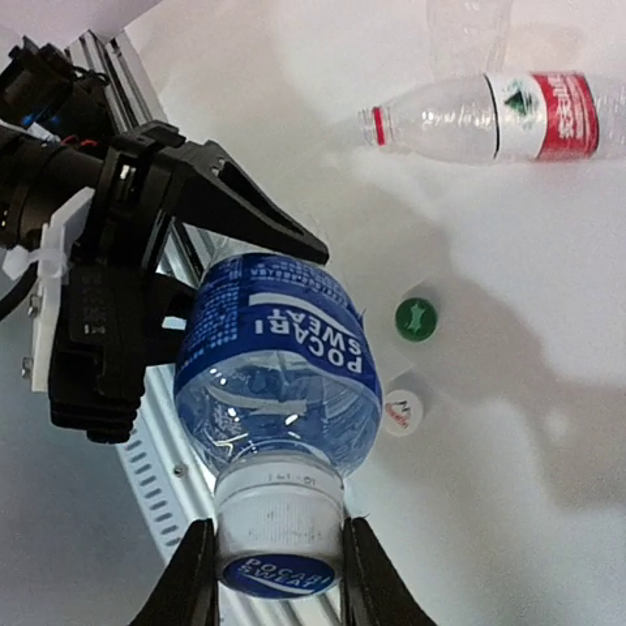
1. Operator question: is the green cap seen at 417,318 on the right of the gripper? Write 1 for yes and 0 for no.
1
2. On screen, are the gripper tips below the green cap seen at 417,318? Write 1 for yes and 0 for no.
1
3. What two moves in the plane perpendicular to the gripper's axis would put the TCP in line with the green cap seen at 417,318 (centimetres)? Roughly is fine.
right: 10; down: 4
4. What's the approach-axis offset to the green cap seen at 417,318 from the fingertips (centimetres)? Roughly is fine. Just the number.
20
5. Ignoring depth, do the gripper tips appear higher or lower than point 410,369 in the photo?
lower
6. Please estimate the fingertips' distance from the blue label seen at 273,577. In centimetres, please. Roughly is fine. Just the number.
1
